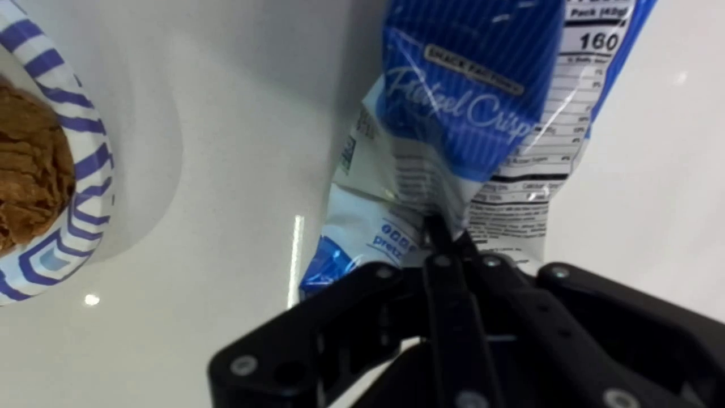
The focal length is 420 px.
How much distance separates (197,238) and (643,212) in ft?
0.825

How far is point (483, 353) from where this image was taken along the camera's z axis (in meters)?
0.081

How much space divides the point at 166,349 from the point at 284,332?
7.59 inches

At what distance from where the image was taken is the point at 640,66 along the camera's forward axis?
20.1 centimetres

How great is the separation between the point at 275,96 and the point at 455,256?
0.110m

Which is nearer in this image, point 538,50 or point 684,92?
point 538,50

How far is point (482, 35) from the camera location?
4.43 inches

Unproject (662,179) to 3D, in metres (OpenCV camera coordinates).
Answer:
(0.167, -0.015, 0.233)

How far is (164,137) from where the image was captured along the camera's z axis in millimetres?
190

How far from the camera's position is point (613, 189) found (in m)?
0.233

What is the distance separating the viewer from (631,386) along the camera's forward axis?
0.234 ft

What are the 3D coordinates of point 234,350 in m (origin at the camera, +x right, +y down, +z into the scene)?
(-0.028, 0.031, 0.090)

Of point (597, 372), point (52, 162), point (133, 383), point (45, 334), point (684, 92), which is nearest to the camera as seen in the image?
point (597, 372)

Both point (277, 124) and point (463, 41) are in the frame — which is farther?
point (277, 124)

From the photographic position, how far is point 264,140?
196mm

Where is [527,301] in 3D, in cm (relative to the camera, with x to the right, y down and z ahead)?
(3.9, 2.3, 10.0)

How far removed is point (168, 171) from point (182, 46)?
0.059 meters

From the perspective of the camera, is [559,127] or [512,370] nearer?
[512,370]

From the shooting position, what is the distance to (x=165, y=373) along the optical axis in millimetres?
257

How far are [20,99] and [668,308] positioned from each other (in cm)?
23.8

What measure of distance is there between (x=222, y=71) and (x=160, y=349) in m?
0.171

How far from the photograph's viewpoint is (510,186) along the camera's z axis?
0.140 meters

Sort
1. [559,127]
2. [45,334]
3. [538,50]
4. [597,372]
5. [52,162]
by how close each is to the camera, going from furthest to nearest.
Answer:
1. [45,334]
2. [52,162]
3. [559,127]
4. [538,50]
5. [597,372]
